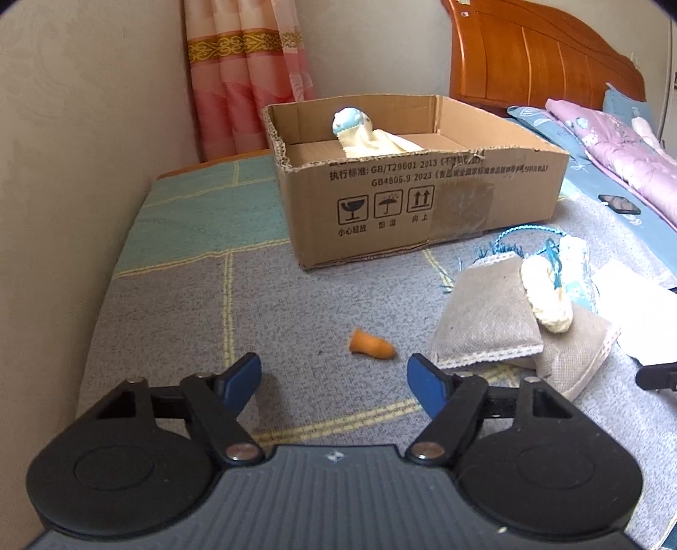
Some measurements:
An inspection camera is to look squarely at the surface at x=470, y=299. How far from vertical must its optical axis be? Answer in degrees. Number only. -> 48
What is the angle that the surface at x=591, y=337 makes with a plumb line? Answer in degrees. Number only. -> 85
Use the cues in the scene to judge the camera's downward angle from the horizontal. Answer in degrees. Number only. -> 43
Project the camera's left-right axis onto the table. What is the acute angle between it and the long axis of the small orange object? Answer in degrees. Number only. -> 15
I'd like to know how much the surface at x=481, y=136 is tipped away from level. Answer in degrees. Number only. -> 90
